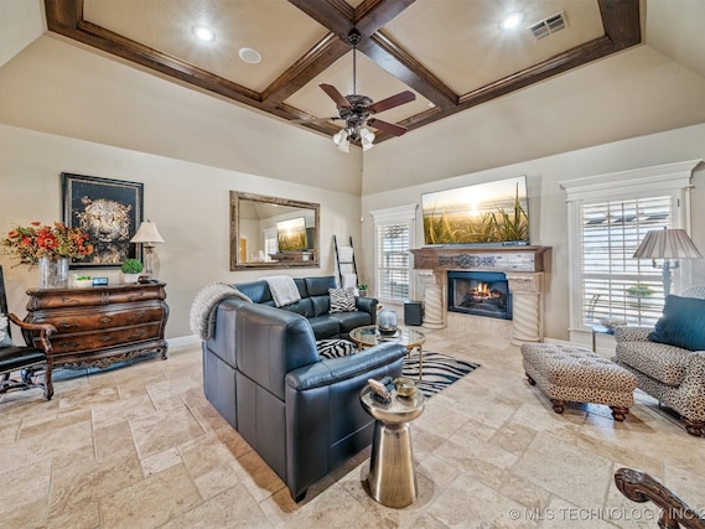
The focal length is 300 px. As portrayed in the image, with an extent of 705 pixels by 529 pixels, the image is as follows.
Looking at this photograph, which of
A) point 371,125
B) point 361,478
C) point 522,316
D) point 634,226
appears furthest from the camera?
point 522,316

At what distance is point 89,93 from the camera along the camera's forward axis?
126 inches

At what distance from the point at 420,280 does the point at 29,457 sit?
553 centimetres

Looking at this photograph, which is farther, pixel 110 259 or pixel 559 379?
pixel 110 259

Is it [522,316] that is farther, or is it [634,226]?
[522,316]

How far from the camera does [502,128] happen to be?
4.46 m

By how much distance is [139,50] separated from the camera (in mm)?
3070

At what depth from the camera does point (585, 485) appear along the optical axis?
1863mm

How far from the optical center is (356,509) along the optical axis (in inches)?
64.4

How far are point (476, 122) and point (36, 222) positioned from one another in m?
5.87

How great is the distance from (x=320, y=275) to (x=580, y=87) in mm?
4869

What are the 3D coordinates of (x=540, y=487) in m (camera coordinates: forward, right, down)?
(1.84, 1.11, 1.32)

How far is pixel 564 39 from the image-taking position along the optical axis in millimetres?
3178

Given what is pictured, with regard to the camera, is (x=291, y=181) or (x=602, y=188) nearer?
(x=602, y=188)

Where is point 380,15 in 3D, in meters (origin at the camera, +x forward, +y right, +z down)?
(2.74, 0.25, -2.27)

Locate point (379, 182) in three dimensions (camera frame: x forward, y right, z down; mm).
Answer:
(6471, 560, -1754)

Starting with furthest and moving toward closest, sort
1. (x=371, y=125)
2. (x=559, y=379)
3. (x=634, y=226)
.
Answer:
1. (x=634, y=226)
2. (x=371, y=125)
3. (x=559, y=379)

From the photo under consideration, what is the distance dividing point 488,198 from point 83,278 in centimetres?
577

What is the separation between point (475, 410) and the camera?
8.94 feet

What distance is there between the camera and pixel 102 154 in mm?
3704

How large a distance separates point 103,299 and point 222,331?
211cm

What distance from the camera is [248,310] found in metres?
2.03

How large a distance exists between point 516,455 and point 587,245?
340 centimetres
